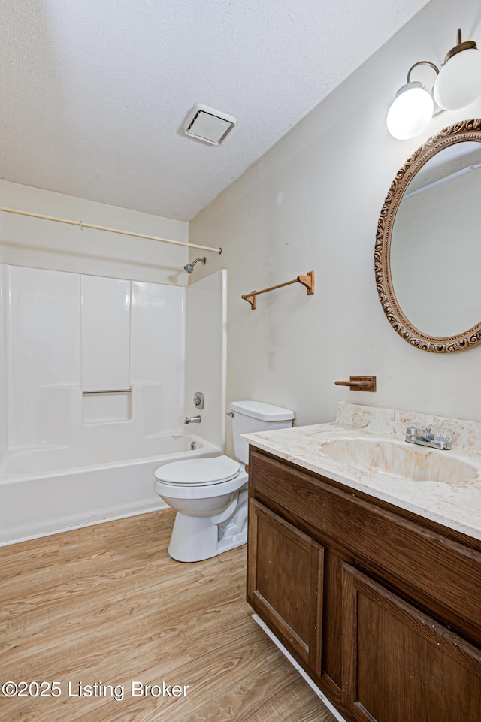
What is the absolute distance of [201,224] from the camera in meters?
2.92

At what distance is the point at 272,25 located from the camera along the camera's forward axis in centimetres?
129

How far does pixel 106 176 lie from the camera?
2354mm

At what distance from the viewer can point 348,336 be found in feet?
4.94

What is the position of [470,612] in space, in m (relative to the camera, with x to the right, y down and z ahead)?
(0.41, 0.45, 0.61)

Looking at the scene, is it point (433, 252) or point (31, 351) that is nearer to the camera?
point (433, 252)

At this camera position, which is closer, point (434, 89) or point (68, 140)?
point (434, 89)

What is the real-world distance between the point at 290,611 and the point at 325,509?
41 centimetres

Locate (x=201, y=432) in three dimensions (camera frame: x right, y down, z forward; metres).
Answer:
(-0.32, 0.59, 2.81)

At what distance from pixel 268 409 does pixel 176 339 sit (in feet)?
5.04

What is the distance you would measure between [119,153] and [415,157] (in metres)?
1.71

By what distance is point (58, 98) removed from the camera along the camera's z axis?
164cm

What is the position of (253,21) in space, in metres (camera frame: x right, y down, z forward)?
(0.05, -1.27, 1.27)

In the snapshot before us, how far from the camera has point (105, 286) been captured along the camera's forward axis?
2.79 m

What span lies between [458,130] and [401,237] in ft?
1.12

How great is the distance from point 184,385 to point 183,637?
2028 millimetres

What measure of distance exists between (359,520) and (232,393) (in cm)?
165

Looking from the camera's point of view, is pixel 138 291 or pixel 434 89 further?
pixel 138 291

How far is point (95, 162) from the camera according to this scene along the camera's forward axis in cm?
218

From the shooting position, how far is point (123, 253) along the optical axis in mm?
2889

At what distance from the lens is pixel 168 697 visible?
1.08m

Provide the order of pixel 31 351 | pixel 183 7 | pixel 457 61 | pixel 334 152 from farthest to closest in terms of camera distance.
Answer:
pixel 31 351
pixel 334 152
pixel 183 7
pixel 457 61

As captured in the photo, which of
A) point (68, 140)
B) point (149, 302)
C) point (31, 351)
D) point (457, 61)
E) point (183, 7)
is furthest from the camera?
point (149, 302)
